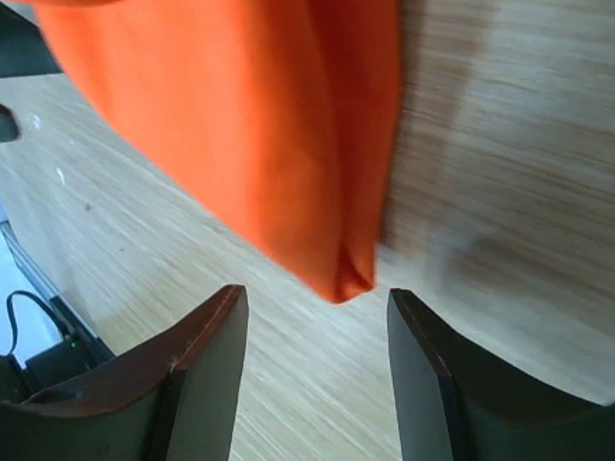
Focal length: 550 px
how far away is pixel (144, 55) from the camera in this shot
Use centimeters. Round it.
~17 cm.

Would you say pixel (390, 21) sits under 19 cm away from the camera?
Yes.

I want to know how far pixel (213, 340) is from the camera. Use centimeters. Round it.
~10 cm.

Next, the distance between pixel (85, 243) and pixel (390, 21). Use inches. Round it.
~16 in.

